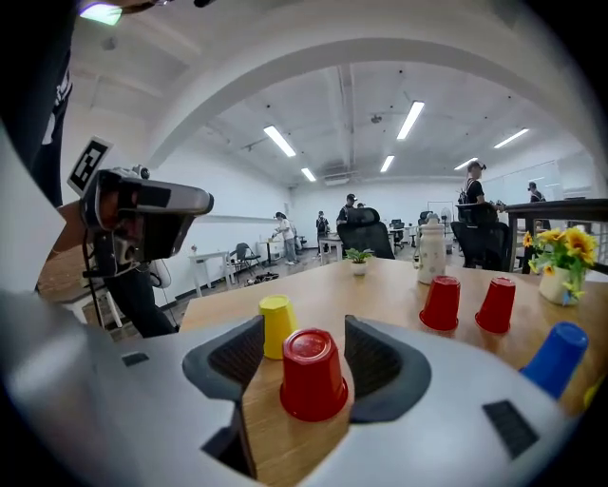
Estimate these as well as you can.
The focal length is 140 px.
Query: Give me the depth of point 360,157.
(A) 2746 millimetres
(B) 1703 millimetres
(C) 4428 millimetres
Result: C
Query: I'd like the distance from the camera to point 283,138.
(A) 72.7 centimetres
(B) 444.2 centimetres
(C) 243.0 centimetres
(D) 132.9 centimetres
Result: C
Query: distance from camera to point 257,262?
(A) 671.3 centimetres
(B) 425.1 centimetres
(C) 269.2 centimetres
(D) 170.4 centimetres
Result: B
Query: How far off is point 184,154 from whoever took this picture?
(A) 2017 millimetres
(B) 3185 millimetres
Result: A
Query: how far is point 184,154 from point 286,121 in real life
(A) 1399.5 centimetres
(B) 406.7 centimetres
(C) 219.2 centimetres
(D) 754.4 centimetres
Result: C
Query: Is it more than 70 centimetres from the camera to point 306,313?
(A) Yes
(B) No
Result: B
